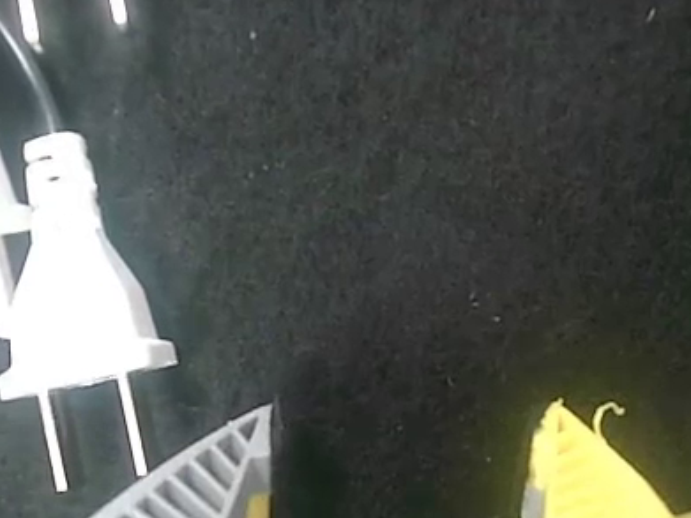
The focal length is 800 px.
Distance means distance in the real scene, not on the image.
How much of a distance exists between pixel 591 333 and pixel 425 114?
0.044m

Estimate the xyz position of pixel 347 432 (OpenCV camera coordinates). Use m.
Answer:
(0.000, 0.028, 0.129)

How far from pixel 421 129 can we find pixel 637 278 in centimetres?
4.2

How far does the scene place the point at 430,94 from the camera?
0.129 meters

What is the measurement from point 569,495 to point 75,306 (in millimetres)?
73

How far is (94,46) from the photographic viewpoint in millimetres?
130

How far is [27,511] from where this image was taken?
130 mm

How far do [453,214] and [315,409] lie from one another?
0.038 metres

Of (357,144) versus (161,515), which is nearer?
(161,515)

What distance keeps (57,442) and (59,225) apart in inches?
1.40

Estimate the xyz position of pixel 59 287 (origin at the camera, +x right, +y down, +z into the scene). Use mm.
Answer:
(-41, 4, 117)

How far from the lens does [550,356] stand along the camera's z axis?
128 mm

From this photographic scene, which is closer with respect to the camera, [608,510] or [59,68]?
[608,510]

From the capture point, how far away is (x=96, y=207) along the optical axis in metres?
0.121

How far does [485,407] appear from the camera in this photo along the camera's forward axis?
12.8cm

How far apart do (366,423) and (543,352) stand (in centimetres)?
3.1

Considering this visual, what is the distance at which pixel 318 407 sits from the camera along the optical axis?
129mm

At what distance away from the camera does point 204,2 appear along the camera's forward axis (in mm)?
130

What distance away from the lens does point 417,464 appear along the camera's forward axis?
5.06 inches

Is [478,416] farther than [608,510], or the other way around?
[478,416]

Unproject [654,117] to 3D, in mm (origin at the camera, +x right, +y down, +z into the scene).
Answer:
(49, -22, 128)
